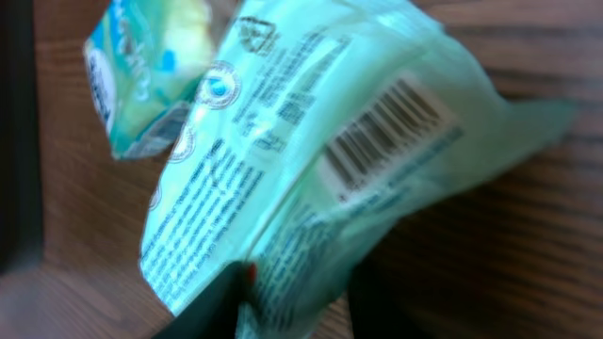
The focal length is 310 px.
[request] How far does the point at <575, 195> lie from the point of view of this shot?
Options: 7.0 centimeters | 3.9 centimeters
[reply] 7.0 centimeters
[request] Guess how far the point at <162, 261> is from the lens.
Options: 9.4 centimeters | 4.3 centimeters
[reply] 9.4 centimeters
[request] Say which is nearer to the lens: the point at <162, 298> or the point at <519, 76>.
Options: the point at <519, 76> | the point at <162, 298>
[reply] the point at <519, 76>
